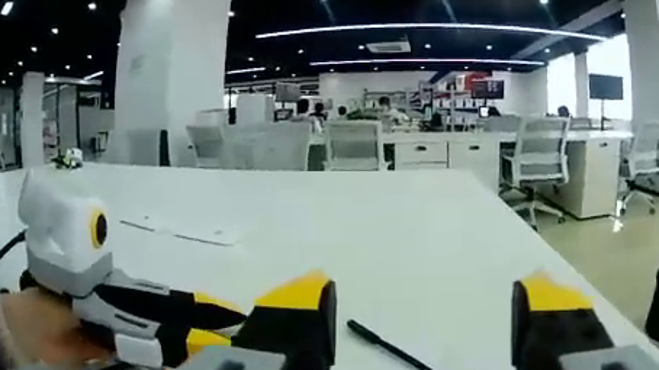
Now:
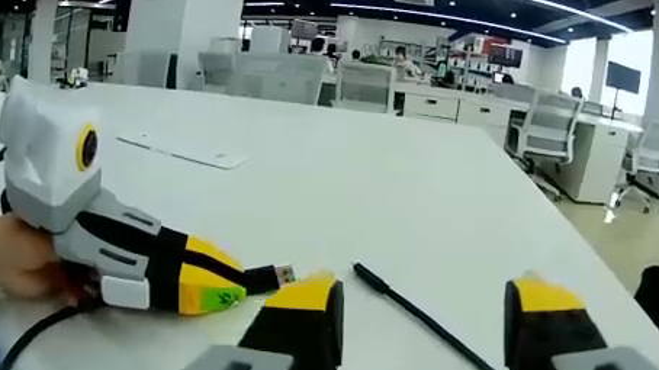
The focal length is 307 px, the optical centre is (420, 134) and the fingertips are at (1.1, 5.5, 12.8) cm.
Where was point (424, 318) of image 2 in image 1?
[416, 364]
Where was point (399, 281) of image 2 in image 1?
[392, 334]
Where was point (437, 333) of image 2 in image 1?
out of view
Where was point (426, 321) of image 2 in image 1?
[418, 366]
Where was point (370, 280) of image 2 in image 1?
[363, 333]
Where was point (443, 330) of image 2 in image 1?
out of view
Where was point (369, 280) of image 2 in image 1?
[361, 333]
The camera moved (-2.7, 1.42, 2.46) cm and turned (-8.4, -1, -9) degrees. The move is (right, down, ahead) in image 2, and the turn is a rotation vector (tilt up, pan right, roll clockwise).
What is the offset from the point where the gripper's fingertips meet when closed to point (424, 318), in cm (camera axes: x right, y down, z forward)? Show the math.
In image 1: (416, 364)
Lens distortion: too large to triangulate
Estimated depth ≈ 17.0 cm
Right of the camera ≈ 0.3 cm
Down from the camera ≈ 11.7 cm
From the fingertips = (right, down, depth) − fingertips = (0.3, 11.7, 17.0) − (1.1, 5.5, 12.8) = (-0.8, 6.2, 4.2) cm
Would closing now pinch that exact spot? no
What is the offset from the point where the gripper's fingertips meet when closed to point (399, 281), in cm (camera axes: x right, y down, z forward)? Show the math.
In image 1: (392, 334)
Lens distortion: too large to triangulate
Estimated depth ≈ 21.6 cm
Right of the camera ≈ -1.6 cm
Down from the camera ≈ 11.3 cm
From the fingertips = (right, down, depth) − fingertips = (-1.6, 11.3, 21.6) − (1.1, 5.5, 12.8) = (-2.7, 5.8, 8.8) cm
Would closing now pinch that exact spot? no
